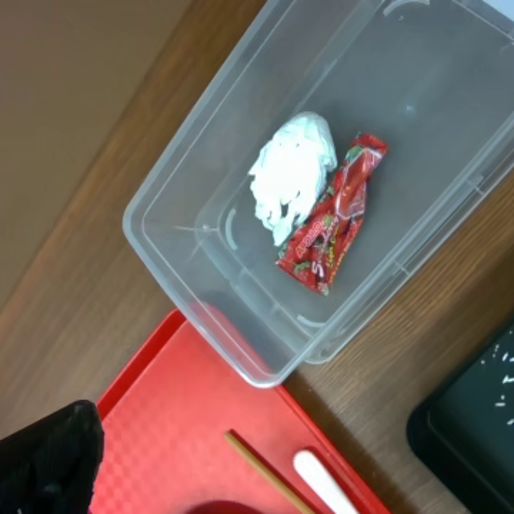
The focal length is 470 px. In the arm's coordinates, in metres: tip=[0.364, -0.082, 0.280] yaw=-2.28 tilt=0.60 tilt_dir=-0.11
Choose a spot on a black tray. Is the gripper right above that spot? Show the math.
Black tray: at (480, 451)
Going straight down, the gripper lands at: (457, 320)
Gap right in the picture ≈ 0.017 m
Gap up in the picture ≈ -0.100 m
Picture right, in the arm's axes = (cos(yaw), sin(yaw)) = (cos(-2.28), sin(-2.28)) = (-0.651, -0.759)
Picture up, in the arm's axes = (-sin(yaw), cos(yaw)) = (0.759, -0.651)
Move = gap right * picture right + gap up * picture up = 0.017 * (-0.651, -0.759) + (-0.100) * (0.759, -0.651) = (-0.087, 0.052) m
Target = tip + move = (0.364, -0.082) + (-0.087, 0.052) = (0.277, -0.030) m
Distance to move = sqrt((-0.087)^2 + 0.052^2) = 0.101 m
Lined up (within 0.02 m)? 0.101 >= 0.02, so no
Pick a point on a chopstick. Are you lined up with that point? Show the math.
Chopstick: at (233, 440)
Going straight down, the gripper lands at: (457, 320)
Gap right in the picture ≈ -0.200 m
Gap up in the picture ≈ -0.118 m
Picture right, in the arm's axes = (cos(yaw), sin(yaw)) = (cos(-2.28), sin(-2.28)) = (-0.651, -0.759)
Picture up, in the arm's axes = (-sin(yaw), cos(yaw)) = (0.759, -0.651)
Move = gap right * picture right + gap up * picture up = -0.200 * (-0.651, -0.759) + (-0.118) * (0.759, -0.651) = (0.041, 0.229) m
Target = tip + move = (0.364, -0.082) + (0.041, 0.229) = (0.405, 0.147) m
Distance to move = sqrt(0.041^2 + 0.229^2) = 0.233 m
Lined up (within 0.02 m)? 0.233 >= 0.02, so no
